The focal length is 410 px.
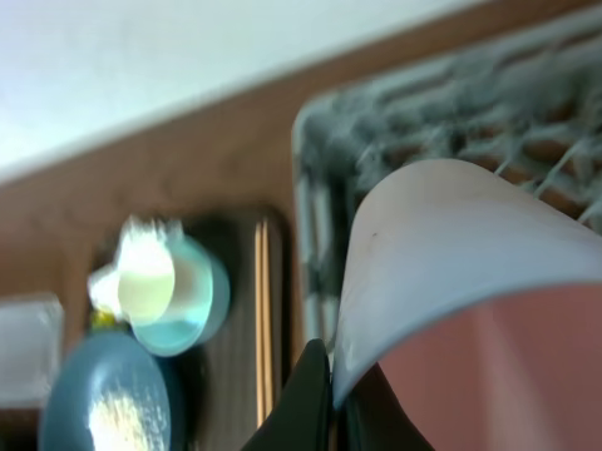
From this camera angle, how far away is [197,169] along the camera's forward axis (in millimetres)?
530

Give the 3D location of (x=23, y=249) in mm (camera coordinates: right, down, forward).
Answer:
(-441, 39, 675)

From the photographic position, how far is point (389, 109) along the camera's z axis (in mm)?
351

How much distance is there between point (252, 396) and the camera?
1.391 ft

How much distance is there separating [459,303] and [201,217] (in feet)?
1.52

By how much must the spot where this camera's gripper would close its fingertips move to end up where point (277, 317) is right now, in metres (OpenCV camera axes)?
(-0.030, 0.061, 0.331)

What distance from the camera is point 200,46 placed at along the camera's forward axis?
452 millimetres

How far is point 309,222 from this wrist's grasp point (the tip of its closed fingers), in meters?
0.23

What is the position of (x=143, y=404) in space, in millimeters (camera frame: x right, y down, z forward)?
(-182, 208, 485)

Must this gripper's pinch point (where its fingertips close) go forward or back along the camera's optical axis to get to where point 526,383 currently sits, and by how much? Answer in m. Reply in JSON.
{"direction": "forward", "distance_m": 0.031}

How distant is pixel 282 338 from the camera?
42.2cm

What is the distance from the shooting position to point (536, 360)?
0.13 m

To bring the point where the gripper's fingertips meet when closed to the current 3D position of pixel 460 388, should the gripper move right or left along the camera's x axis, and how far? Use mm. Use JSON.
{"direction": "right", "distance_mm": 46}

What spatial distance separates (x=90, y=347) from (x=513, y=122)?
1.672 feet

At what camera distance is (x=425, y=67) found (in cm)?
30.9

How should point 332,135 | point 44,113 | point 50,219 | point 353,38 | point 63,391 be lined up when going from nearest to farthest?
point 332,135
point 353,38
point 63,391
point 44,113
point 50,219

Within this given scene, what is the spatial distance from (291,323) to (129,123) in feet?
1.26

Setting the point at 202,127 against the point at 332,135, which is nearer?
the point at 332,135

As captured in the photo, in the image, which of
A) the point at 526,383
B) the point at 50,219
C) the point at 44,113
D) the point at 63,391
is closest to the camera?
the point at 526,383

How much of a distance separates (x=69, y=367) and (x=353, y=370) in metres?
0.52

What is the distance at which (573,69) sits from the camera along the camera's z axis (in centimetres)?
29.6

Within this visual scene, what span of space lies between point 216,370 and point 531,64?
418 mm

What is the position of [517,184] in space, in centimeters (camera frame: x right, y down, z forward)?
(18.7, -3.5, 33.8)

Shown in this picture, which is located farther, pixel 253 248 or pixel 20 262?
pixel 20 262

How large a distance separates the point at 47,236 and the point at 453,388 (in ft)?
2.25

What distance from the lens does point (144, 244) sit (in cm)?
50.1

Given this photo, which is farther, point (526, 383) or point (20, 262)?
point (20, 262)
